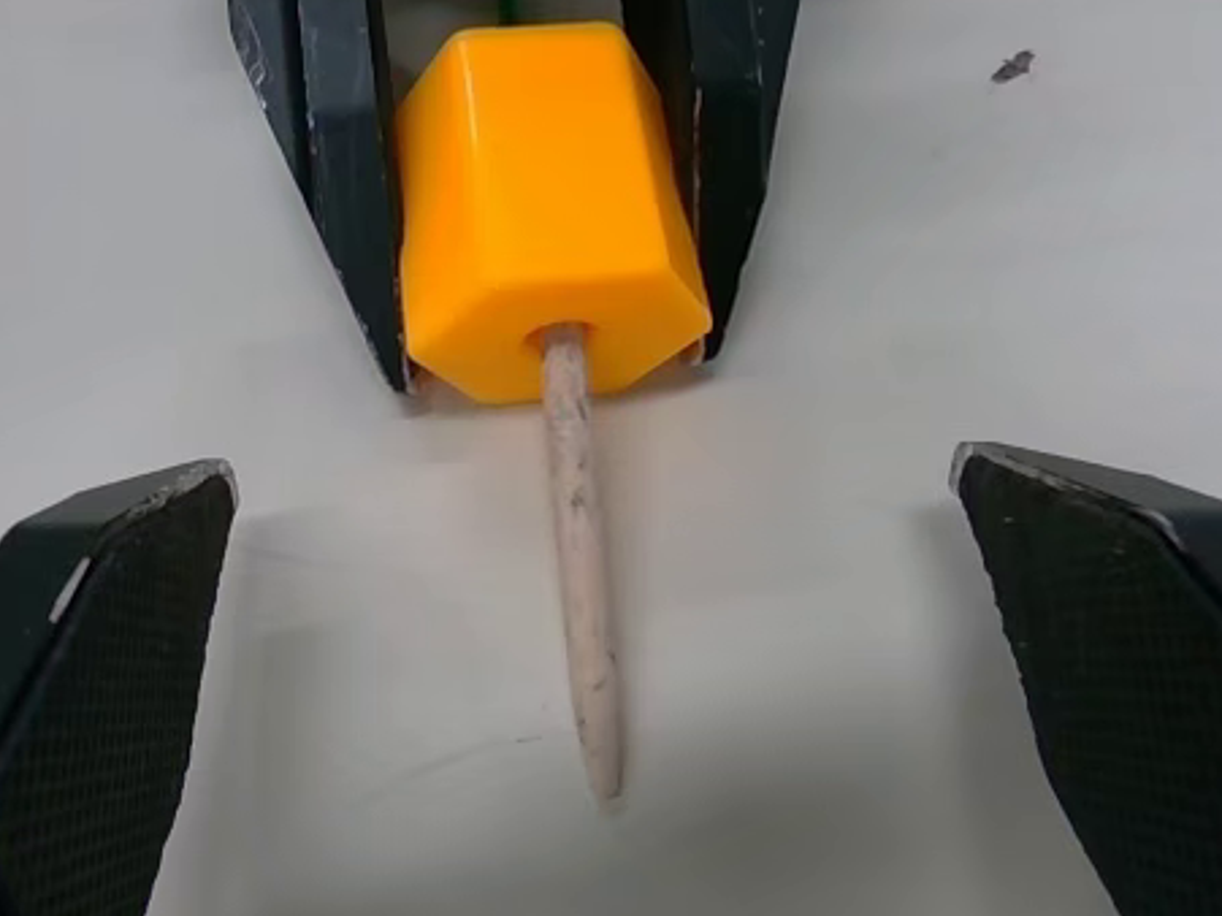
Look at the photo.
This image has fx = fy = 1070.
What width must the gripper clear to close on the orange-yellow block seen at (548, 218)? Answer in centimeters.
2.7 centimeters
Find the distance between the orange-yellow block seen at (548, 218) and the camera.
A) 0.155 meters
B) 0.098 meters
B
